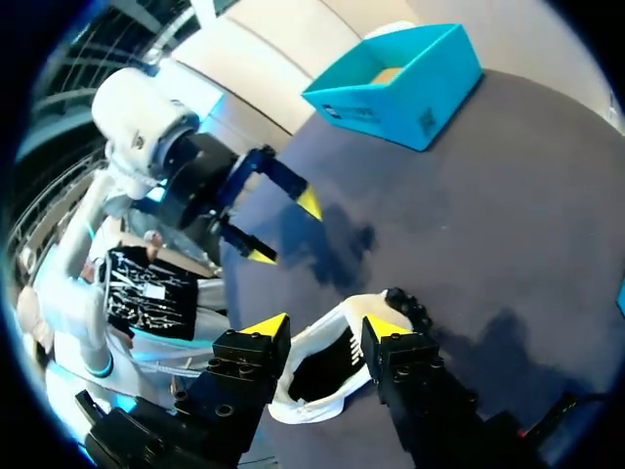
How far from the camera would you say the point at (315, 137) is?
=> 595 mm.
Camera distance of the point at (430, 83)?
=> 225 mm.
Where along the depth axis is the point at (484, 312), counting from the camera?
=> 172 mm.
